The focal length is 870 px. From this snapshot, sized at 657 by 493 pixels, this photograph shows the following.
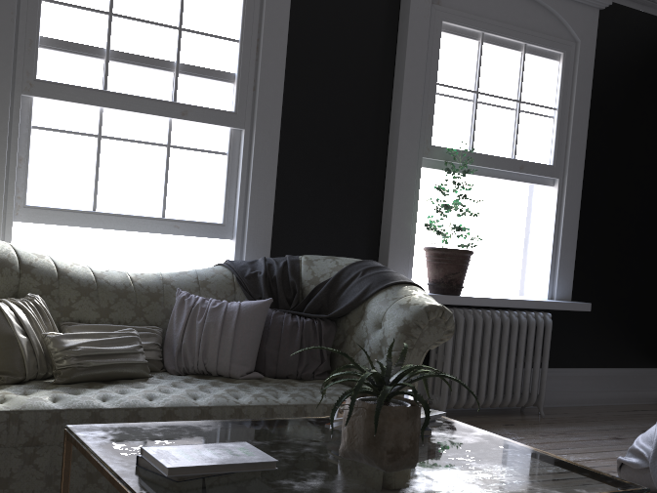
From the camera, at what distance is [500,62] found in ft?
22.0

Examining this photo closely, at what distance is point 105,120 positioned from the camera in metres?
5.31

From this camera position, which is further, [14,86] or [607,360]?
[607,360]

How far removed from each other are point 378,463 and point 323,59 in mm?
4071

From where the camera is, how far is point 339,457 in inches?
102

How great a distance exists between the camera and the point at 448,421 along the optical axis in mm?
3293

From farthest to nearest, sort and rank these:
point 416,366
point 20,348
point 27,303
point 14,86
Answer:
point 14,86 > point 27,303 > point 20,348 > point 416,366

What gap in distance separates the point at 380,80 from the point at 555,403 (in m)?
3.10

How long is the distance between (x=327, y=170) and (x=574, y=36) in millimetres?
2490

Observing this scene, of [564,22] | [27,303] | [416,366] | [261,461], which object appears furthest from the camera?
[564,22]

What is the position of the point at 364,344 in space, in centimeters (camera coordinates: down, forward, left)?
(54, 477, -20)

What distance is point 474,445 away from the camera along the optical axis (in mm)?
2897

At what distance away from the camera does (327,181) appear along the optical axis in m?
6.10

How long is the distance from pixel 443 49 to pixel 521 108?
0.86 meters

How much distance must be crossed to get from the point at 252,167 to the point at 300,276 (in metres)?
0.93

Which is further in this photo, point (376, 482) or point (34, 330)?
point (34, 330)

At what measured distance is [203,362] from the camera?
4.58 meters

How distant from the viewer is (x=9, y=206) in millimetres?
4992

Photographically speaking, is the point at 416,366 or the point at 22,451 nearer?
the point at 416,366

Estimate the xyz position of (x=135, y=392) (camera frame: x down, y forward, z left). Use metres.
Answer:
(0.67, 3.99, 0.89)

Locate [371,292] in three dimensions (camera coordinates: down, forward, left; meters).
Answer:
(0.26, 4.84, -0.24)

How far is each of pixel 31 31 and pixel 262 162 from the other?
5.12 feet

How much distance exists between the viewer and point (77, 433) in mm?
2641
